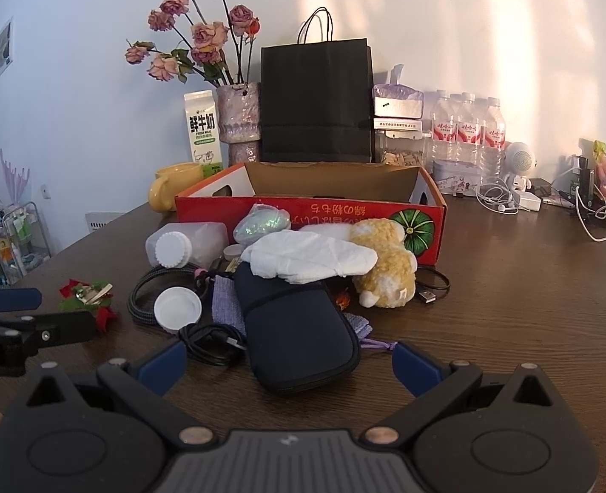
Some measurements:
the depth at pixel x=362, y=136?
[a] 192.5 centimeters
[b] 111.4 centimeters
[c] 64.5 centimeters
c
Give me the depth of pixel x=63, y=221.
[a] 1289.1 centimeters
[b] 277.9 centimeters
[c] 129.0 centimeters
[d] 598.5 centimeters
c
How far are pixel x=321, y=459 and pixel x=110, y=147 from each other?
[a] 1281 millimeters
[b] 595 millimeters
a
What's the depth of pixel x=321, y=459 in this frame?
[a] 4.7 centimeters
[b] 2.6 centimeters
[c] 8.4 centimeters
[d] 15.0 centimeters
a
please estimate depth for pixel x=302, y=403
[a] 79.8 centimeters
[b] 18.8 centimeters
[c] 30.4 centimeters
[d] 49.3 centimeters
b
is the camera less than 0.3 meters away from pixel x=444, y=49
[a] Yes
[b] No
b
